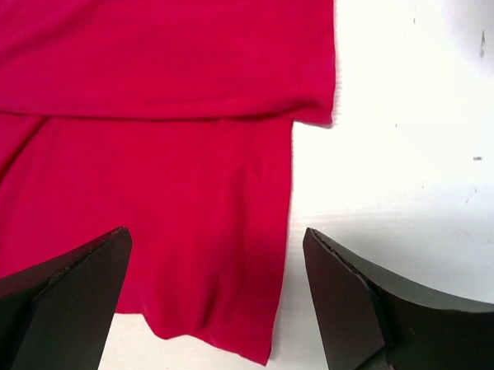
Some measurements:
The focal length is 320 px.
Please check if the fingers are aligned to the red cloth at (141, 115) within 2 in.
No
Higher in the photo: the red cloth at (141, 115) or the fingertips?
The red cloth at (141, 115)
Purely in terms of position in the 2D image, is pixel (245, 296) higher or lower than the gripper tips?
Lower
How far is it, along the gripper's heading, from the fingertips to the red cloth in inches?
5.4
